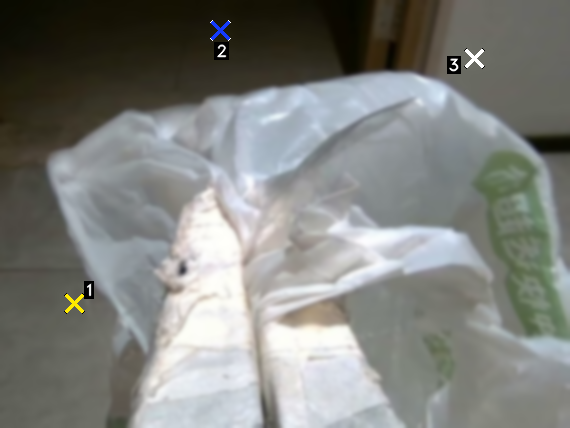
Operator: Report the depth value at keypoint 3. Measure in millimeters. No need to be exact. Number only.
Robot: 1210
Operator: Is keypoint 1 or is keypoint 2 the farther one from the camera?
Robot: keypoint 2
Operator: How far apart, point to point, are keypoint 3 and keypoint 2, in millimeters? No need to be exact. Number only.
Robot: 1026
